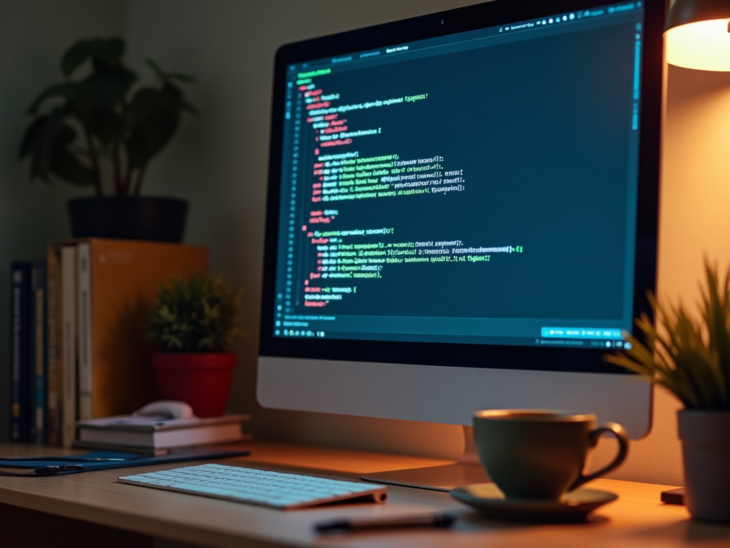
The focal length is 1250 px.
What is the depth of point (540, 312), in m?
1.245
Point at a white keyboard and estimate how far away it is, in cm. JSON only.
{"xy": [256, 486], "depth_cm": 119.6}
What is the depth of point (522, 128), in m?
1.280
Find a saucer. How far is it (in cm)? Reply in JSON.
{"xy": [531, 506], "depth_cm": 106.4}
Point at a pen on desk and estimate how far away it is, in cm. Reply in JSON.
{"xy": [385, 522], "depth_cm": 103.2}
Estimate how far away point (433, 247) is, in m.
1.331
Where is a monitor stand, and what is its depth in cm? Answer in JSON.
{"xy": [438, 473], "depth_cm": 134.4}
